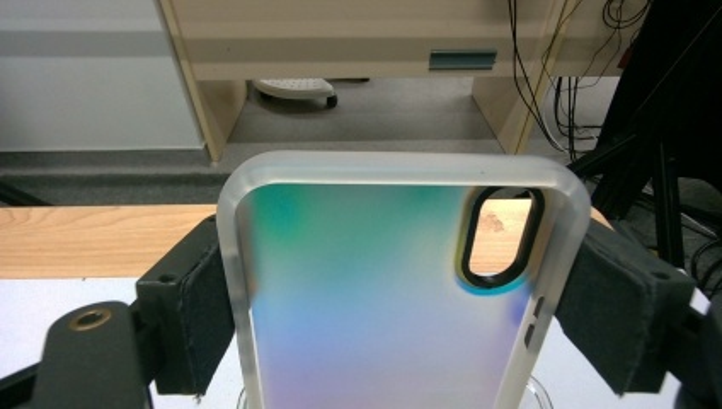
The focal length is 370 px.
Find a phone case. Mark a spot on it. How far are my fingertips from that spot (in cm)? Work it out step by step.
Where the fingertips would meet: at (389, 225), depth ≈ 11.2 cm
Phone case: at (377, 329), depth ≈ 8.4 cm
Ahead = object depth - fingertip depth = 8.4 - 11.2 = -2.8 cm
Right of the fingertips ≈ -0.5 cm
Down from the fingertips ≈ 2.2 cm
Distance = sqrt(ahead^2 + right^2 + down^2) = sqrt((-2.8)^2 + (-0.5)^2 + 2.2^2) = 3.6 cm
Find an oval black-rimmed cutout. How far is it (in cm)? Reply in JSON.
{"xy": [489, 280], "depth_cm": 8.1}
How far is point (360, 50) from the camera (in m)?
1.18
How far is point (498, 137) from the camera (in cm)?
159.1
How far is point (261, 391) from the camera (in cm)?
8.8
